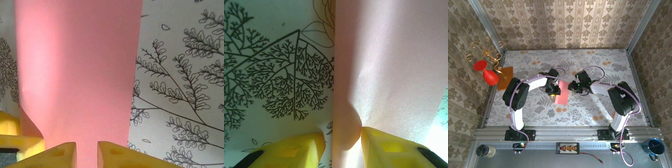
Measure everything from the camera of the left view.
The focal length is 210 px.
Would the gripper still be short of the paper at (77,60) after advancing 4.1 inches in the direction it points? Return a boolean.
false
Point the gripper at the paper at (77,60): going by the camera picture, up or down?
up
